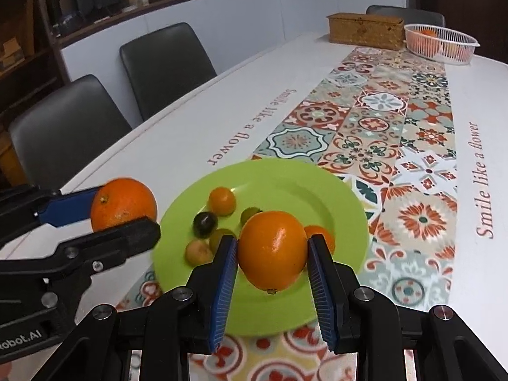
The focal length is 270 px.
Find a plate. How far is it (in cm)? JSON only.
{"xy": [303, 190], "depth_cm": 31.1}
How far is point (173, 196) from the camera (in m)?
0.350
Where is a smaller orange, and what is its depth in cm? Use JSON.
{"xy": [222, 200], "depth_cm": 29.3}
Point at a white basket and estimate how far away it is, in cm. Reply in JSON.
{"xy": [451, 46], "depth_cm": 61.8}
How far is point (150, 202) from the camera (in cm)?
13.4
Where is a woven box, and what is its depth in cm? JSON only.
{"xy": [382, 32], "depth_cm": 75.3}
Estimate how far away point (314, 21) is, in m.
1.719
